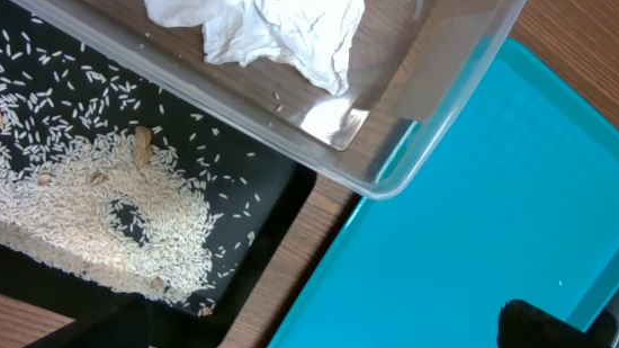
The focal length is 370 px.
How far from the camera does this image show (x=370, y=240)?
324 millimetres

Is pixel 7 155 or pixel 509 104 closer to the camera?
pixel 7 155

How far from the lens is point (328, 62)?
0.925 feet

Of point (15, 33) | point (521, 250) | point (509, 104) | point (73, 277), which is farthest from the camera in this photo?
point (521, 250)

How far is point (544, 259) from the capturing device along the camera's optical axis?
1.179ft

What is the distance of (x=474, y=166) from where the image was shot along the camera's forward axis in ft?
1.071

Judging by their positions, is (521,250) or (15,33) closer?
(15,33)

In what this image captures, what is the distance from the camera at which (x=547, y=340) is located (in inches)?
2.84

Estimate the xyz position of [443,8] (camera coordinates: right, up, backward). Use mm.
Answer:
(110, 135, -296)

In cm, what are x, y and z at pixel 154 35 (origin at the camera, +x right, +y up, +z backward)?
(-11.0, 9.8, -26.7)

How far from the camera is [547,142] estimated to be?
33.3cm

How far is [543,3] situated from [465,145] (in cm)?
13.9

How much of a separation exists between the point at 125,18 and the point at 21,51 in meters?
0.071

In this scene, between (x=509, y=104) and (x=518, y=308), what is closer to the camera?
(x=518, y=308)

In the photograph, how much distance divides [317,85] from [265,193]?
9.6cm

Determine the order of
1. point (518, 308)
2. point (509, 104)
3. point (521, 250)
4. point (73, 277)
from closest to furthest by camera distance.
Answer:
point (518, 308) < point (73, 277) < point (509, 104) < point (521, 250)

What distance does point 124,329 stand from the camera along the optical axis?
0.084 meters

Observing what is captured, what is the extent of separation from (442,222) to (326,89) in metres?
0.162

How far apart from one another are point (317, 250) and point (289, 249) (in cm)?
2.5

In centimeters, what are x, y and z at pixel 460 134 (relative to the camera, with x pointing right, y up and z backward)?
(13.4, 3.5, -31.8)

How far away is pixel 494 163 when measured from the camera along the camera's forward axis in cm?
32.9

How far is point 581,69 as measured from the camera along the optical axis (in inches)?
12.91

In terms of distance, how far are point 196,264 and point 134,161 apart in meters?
0.095
